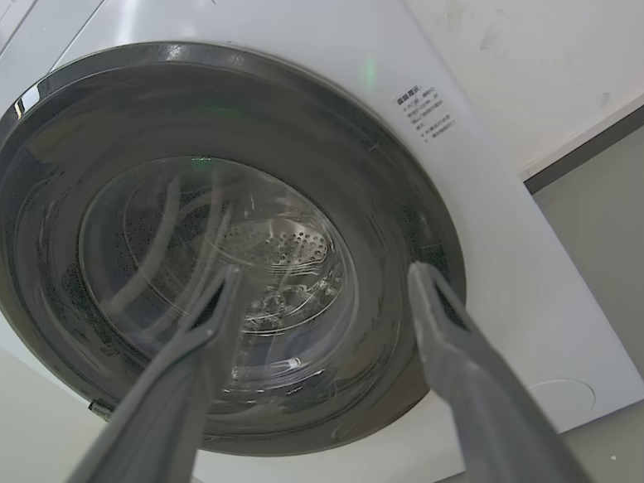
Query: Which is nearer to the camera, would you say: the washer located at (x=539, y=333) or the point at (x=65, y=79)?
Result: point at (x=65, y=79)
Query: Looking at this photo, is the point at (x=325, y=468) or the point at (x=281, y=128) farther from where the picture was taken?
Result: point at (x=325, y=468)
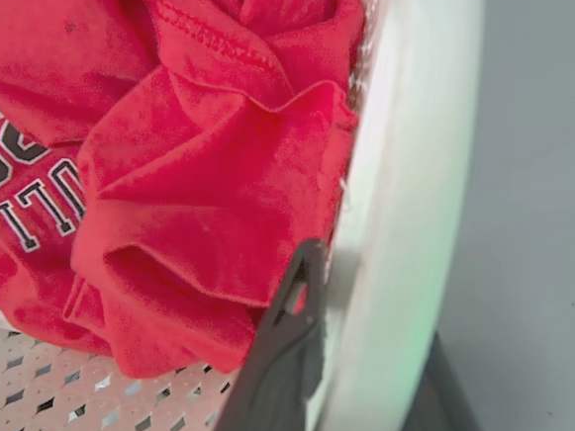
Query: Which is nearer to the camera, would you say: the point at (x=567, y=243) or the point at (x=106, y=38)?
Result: point at (x=106, y=38)
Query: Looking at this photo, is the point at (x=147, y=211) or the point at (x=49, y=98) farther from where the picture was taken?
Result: point at (x=49, y=98)
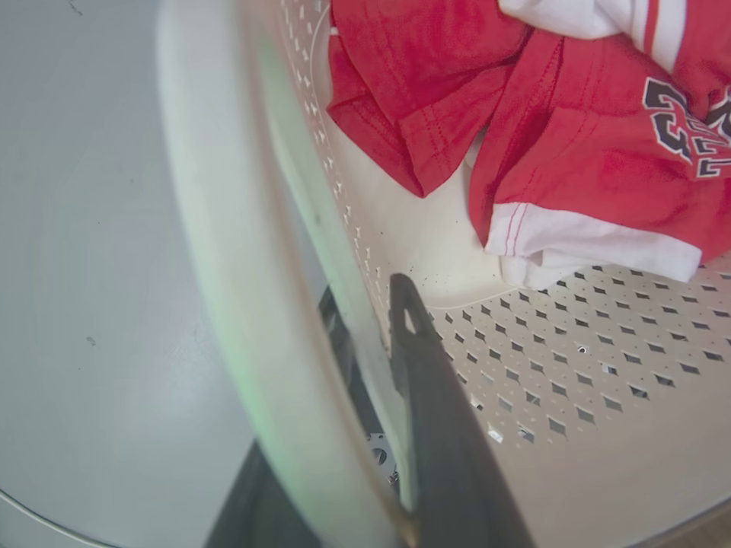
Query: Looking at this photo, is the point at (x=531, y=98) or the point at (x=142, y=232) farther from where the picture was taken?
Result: point at (x=142, y=232)
